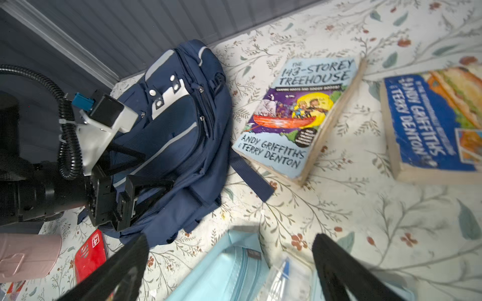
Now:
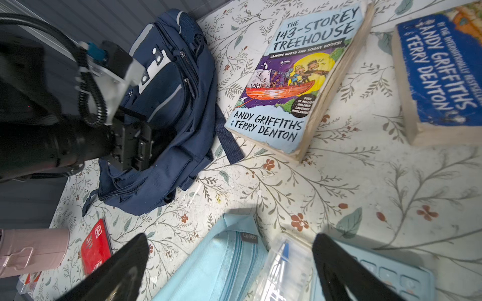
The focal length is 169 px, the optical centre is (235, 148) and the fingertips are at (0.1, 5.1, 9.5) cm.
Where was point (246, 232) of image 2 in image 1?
[251, 249]
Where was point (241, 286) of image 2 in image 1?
[245, 300]
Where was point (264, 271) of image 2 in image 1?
[265, 287]
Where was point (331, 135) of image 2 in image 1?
[328, 164]
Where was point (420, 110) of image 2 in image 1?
[402, 152]
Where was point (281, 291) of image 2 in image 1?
out of view
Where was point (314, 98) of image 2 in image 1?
[316, 132]
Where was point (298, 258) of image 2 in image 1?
[297, 276]
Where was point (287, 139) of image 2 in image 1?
[291, 165]
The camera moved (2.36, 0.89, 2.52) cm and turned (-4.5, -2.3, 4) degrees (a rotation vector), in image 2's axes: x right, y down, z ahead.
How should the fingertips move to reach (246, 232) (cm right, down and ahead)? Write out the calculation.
Match in image 1: (251, 249)
Lens distortion: small
Without the rotation = (251, 249) rotated by (4.5, 2.3, -4) degrees = (263, 231)
Parallax in x = 263 - 246 = 17 px
Pixels from centre = 263 - 235 = 28 px
Depth = (focal length * move right - pixels from centre * move ahead) / parallax = (169 * 2.36 - 28 * 2.52) / 17 = (398.84 - 70.56) / 17 = 328.28 / 17 = 19.3 cm
Right of the camera ≈ 1.3 cm
Down from the camera ≈ 9.0 cm
Offset = (right, down, depth) - fingertips = (1.3, 9.0, 19.3) - (0.1, 5.1, 9.5) = (1.2, 3.9, 9.8) cm
Would closing now pinch that exact spot? no
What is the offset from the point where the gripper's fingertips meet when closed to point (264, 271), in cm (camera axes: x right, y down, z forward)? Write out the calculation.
Match in image 1: (265, 287)
Lens distortion: small
Without the rotation = (265, 287) rotated by (4.5, 2.3, -4) degrees = (279, 265)
Parallax in x = 279 - 264 = 15 px
Pixels from centre = 279 - 235 = 44 px
Depth = (focal length * move right - pixels from centre * move ahead) / parallax = (169 * 2.36 - 44 * 2.52) / 15 = (398.84 - 110.88) / 15 = 287.96 / 15 = 19.2 cm
Right of the camera ≈ 3.3 cm
Down from the camera ≈ 13.1 cm
Offset = (right, down, depth) - fingertips = (3.3, 13.1, 19.2) - (0.1, 5.1, 9.5) = (3.2, 8.0, 9.7) cm
Would closing now pinch that exact spot? no
